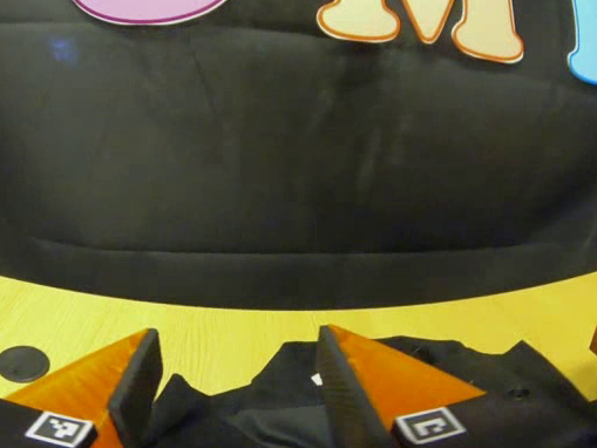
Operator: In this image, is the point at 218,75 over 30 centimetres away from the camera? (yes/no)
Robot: Yes.
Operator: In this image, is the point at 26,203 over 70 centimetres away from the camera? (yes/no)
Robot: No.
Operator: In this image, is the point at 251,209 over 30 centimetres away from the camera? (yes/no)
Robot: Yes.
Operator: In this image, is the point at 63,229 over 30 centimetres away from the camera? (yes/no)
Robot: Yes.
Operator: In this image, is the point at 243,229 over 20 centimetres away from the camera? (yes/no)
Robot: Yes.
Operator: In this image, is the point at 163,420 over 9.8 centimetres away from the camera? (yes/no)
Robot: Yes.
